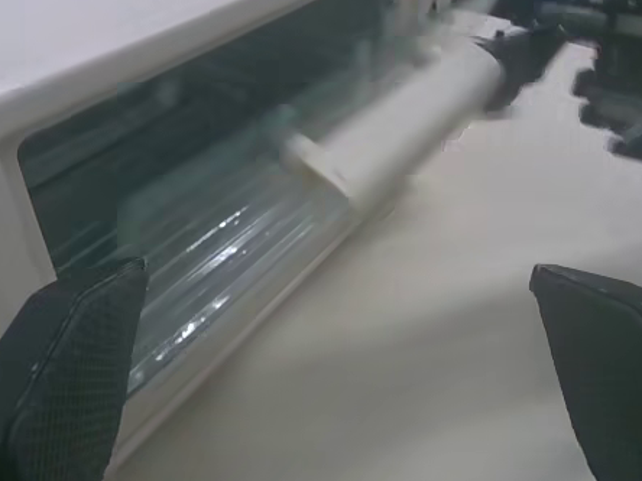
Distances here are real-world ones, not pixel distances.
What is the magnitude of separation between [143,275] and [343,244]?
278 millimetres

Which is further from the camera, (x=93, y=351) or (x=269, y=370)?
(x=269, y=370)

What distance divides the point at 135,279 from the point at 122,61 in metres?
0.091

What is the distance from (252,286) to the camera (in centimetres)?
24.0

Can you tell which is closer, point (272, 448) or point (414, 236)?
point (272, 448)

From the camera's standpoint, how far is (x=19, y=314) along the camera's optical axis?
0.236 ft

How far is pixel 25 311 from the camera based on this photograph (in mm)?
72

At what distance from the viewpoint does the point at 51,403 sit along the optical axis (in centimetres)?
6.3

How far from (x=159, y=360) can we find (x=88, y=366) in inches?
5.47

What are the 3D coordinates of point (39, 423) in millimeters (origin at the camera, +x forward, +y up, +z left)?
(61, -20, 31)

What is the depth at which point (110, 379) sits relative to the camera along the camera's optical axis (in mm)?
81

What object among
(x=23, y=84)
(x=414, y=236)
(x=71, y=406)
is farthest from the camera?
(x=414, y=236)

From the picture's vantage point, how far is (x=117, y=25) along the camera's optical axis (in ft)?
0.555

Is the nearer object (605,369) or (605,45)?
(605,369)

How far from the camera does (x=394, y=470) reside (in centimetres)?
25.3

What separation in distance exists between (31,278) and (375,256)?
0.234m

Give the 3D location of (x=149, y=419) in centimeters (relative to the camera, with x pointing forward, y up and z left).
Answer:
(21.1, -6.7, 6.4)

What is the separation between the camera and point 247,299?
238 millimetres

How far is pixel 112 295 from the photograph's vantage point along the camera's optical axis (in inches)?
3.23

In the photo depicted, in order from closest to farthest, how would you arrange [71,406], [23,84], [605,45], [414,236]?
[71,406], [23,84], [605,45], [414,236]

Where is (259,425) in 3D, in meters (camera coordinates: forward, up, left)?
(0.269, -0.088, 0.029)

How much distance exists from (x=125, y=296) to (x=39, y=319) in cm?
1.9
